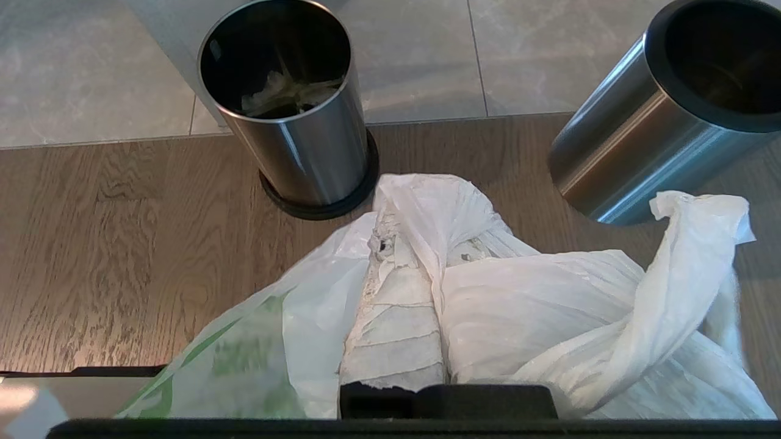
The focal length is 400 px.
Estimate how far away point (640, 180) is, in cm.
60.8
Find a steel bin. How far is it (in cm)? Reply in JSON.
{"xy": [293, 127], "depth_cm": 47.2}
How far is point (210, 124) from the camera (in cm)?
80.6
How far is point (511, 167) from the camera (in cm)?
76.4
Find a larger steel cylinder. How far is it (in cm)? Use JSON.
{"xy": [658, 115], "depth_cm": 51.8}
